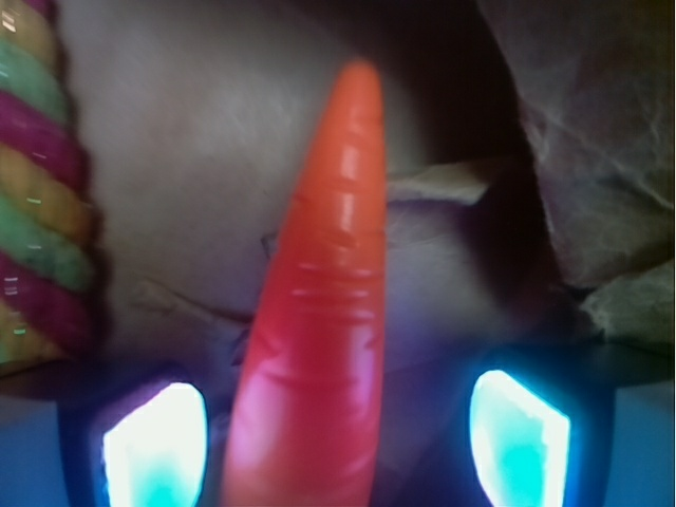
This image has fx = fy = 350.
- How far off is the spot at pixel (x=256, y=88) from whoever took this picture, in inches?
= 2.8
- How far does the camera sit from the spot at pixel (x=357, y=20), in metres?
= 0.072
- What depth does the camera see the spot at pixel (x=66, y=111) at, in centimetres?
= 6.3
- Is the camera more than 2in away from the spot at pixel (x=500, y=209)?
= yes
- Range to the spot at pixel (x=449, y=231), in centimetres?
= 8.2
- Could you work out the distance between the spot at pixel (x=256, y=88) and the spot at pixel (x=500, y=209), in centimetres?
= 6.2
